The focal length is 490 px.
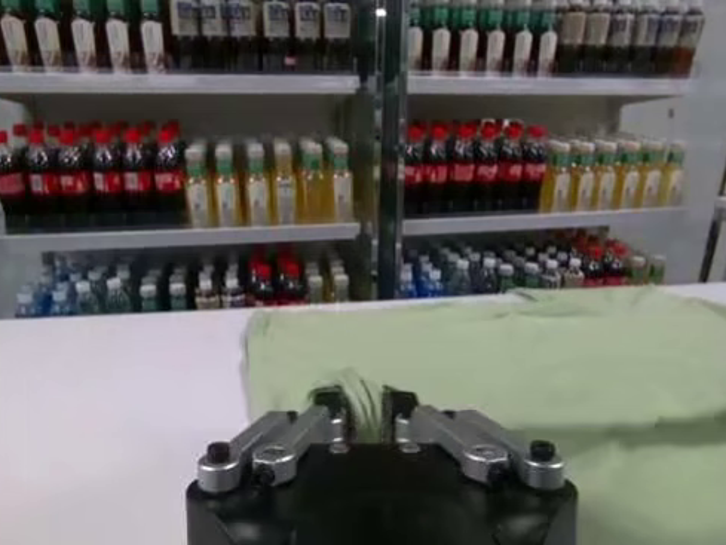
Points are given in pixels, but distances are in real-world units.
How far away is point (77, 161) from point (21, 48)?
0.853ft

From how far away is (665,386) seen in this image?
0.400 meters

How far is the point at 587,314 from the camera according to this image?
54.4 centimetres

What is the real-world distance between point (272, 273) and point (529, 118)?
1.006 meters

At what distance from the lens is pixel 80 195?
1.123 meters

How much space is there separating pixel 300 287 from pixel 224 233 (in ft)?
0.797

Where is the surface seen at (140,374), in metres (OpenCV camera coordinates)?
(-0.194, 0.089, 0.411)

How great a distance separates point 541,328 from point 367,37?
0.869 meters

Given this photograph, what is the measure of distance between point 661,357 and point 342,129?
1.155 metres

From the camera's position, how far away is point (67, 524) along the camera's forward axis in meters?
0.263

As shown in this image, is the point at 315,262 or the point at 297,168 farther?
the point at 315,262

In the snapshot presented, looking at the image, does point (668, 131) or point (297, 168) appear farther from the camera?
point (668, 131)

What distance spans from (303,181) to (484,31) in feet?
1.969

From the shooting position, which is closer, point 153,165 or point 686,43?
point 153,165

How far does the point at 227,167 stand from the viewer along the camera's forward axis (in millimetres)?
1194

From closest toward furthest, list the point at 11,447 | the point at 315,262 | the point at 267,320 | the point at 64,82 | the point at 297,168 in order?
the point at 11,447
the point at 267,320
the point at 64,82
the point at 297,168
the point at 315,262

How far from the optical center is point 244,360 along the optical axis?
0.439 metres

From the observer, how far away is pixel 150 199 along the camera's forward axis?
1173mm

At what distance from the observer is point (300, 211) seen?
1.271 m

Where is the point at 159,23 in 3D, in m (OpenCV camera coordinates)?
(-0.461, -0.564, 1.085)

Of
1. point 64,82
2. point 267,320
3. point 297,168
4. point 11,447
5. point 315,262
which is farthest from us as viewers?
point 315,262

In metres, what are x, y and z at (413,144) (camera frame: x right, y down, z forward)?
(0.128, -0.329, 1.282)

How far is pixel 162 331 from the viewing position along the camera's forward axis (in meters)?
0.487
